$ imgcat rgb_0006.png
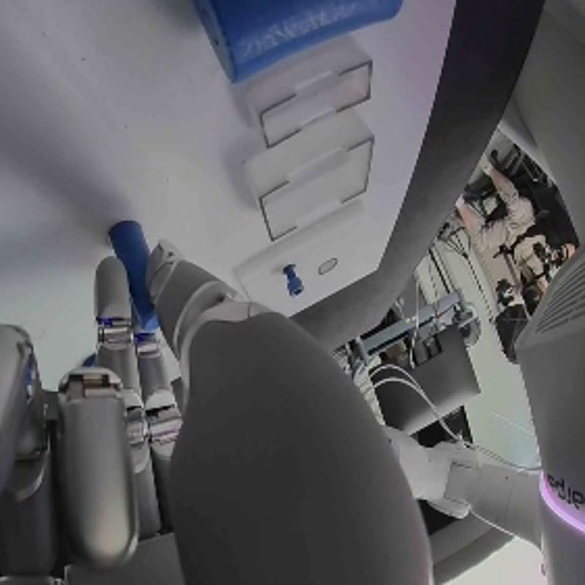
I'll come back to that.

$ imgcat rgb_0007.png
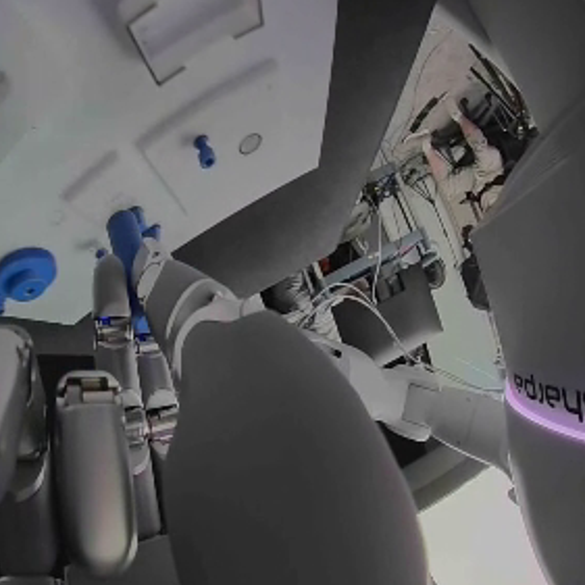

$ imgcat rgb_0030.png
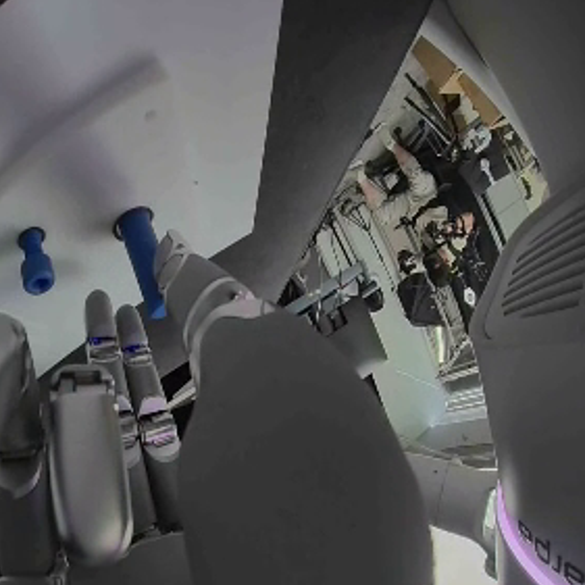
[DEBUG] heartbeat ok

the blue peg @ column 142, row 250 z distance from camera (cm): 11
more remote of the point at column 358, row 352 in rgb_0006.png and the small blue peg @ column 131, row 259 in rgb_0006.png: point at column 358, row 352 in rgb_0006.png
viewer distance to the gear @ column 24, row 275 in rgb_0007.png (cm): 17
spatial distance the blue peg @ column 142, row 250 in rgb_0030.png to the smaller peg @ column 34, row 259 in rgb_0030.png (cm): 5
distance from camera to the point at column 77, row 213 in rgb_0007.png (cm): 18
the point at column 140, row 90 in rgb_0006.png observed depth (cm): 9
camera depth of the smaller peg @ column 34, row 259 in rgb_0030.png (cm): 7
